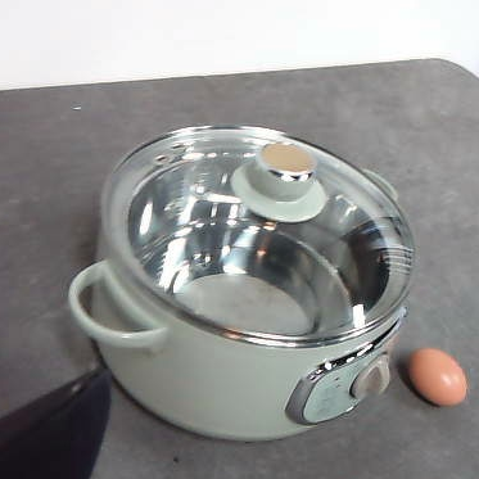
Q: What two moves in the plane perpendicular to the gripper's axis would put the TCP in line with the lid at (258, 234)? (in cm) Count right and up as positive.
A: [-4.4, -8.9]
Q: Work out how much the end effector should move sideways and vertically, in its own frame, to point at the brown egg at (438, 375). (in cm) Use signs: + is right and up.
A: [11.7, -19.8]
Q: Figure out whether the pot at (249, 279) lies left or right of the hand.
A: left
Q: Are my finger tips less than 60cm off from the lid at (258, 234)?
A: yes
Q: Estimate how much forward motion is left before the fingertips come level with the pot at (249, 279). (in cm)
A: 40.9
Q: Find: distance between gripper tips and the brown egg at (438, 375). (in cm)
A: 40.5
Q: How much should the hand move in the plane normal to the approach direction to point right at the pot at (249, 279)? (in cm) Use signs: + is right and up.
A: [-5.5, -13.7]
